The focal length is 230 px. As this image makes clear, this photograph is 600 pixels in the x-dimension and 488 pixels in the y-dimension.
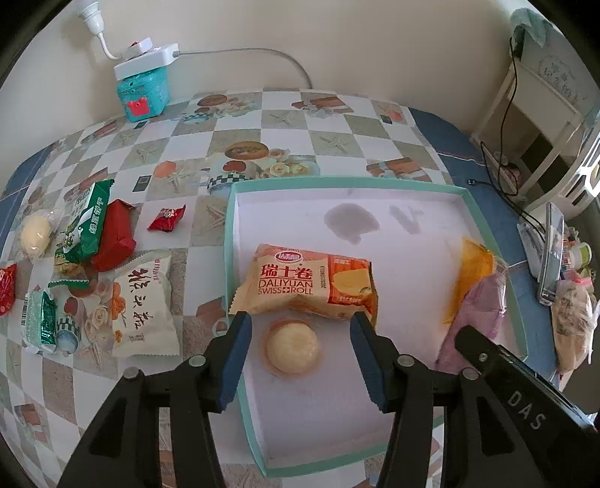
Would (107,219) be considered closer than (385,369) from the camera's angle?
No

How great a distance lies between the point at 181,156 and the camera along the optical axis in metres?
0.251

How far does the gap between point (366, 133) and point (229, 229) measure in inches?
10.44

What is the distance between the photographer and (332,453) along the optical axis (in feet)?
0.397

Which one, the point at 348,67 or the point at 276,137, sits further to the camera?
the point at 348,67

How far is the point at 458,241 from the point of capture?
9.24 inches

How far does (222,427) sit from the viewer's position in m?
0.124

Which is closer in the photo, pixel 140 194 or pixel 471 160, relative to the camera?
pixel 140 194

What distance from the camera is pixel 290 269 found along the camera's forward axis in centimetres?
15.6

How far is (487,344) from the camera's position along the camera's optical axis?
95 mm

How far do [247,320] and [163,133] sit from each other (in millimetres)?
321

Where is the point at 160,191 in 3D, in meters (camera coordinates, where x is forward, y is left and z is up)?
(0.221, 0.155, 0.061)

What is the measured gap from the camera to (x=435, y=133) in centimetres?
37.4

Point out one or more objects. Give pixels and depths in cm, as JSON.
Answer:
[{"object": "orange Swiss roll packet", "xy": [306, 283], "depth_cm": 14.7}, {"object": "round pale pastry", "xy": [293, 350], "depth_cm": 12.7}, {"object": "teal-rimmed box", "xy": [345, 182], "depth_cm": 22.2}, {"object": "white packet", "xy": [144, 308], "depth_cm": 14.3}, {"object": "red block", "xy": [114, 234], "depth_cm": 16.0}, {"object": "small red sweet", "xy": [167, 218], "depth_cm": 18.7}]

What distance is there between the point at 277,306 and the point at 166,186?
192 millimetres

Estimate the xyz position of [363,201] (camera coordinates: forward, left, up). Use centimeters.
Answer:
(24.0, -6.8, 4.6)

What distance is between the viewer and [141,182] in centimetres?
22.6

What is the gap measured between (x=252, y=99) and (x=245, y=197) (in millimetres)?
243
